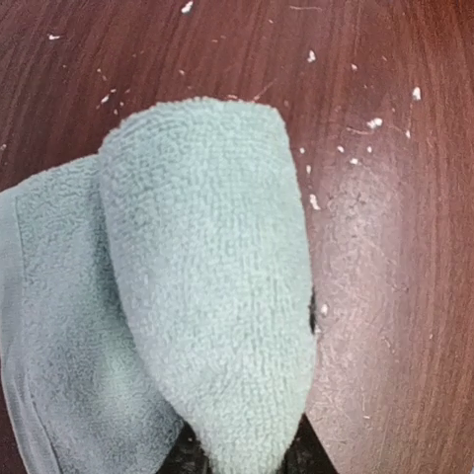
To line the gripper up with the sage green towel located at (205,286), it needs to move 0.4 inches left.
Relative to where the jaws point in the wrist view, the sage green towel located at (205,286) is 1.8 inches up.
